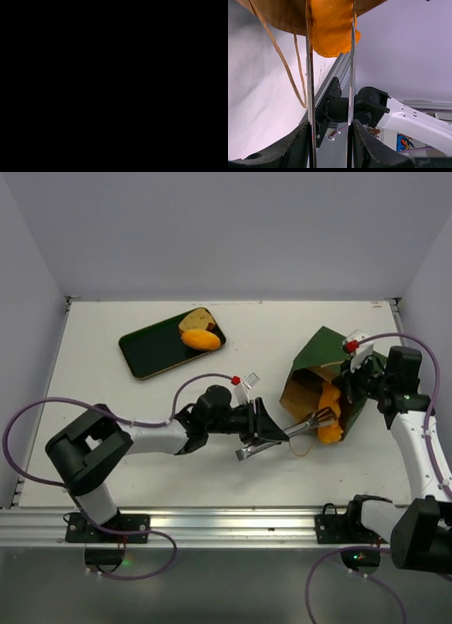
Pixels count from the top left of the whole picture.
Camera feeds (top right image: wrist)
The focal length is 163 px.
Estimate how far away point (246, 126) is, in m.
0.21
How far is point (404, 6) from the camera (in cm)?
49.0
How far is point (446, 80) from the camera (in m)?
0.61
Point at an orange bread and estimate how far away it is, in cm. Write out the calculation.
Pixel: (332, 26)
Endpoints: (311, 25), (351, 25)
Apparent size = 351 − 311 = 40 px
Real size ≈ 4.7 cm
Distance = focal length × real size ÷ apparent size = 163 × 4.7 ÷ 40 = 19.2 cm
